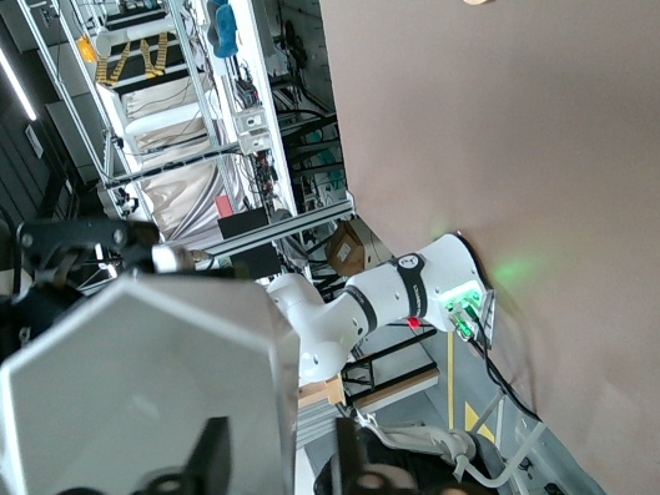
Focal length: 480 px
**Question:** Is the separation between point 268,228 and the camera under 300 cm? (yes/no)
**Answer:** yes

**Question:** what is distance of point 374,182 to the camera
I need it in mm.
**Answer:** 1404 mm

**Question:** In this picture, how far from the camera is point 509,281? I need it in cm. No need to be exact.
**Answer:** 87 cm

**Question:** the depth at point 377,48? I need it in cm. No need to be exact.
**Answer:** 109 cm

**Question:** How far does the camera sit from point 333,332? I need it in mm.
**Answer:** 870 mm

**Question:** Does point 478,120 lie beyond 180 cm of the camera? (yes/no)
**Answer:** no

